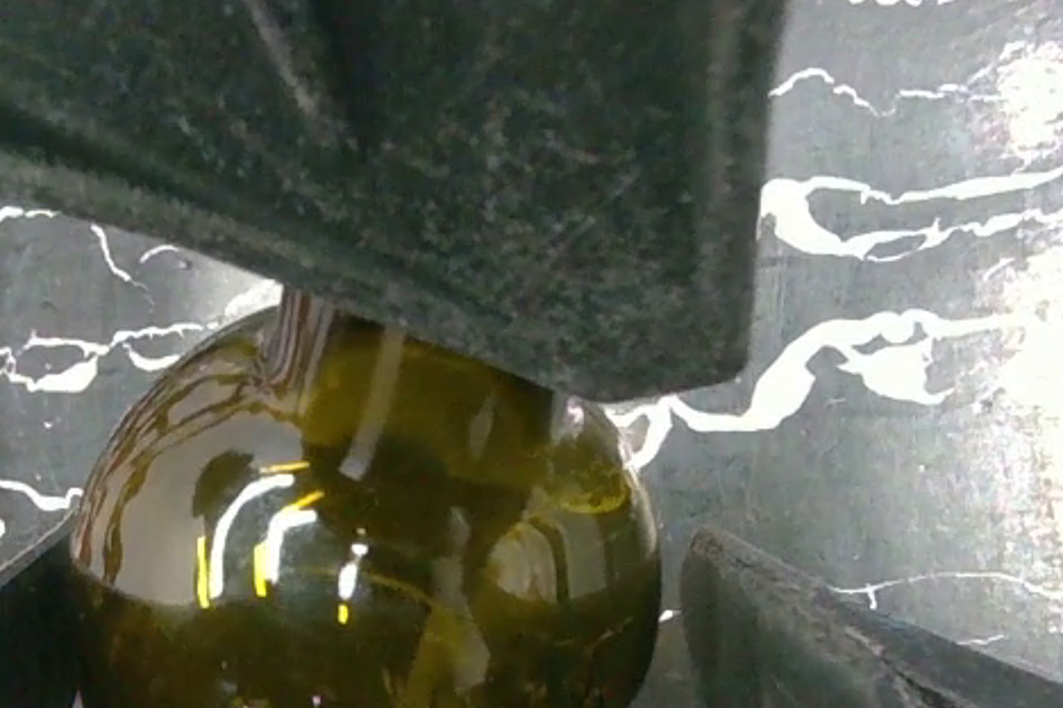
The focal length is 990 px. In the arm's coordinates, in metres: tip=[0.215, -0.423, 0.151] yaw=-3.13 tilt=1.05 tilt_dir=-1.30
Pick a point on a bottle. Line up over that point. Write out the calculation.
Bottle: pixel (364, 541)
Where the gripper would land: (382, 541)
Offset right in the image: about 0.020 m
Offset up in the image: about 0.001 m
Image right, in the arm's axes = (cos(yaw), sin(yaw)) = (cos(-3.13), sin(-3.13)) = (-1.000, -0.012)
Image up, in the arm's axes = (-sin(yaw), cos(yaw)) = (0.012, -1.000)
Move = offset right * image right + offset up * image up = 0.020 * (-1.000, -0.012) + 0.001 * (0.012, -1.000) = (-0.020, -0.001) m
Target = tip + move = (0.215, -0.423) + (-0.020, -0.001) = (0.195, -0.424) m
Length of the move = sqrt((-0.020)^2 + (-0.001)^2) = 0.02002 m
Lined up already (within 0.02 m)? 0.02002 >= 0.02, so no
